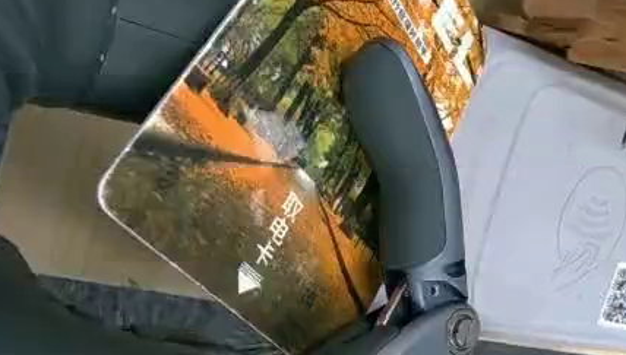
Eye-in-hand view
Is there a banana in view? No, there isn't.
How far off is the grey card sensor at 585,224 from the spot at 578,183? Tell me briefly. About 0.5 inches apart.
What's the distance from my viewpoint to the grey card sensor at 585,224? Tell me briefly. Depth: 7.2 inches.
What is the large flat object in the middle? It is a card printed with an autumn forest scene.
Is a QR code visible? Yes, partly in view.
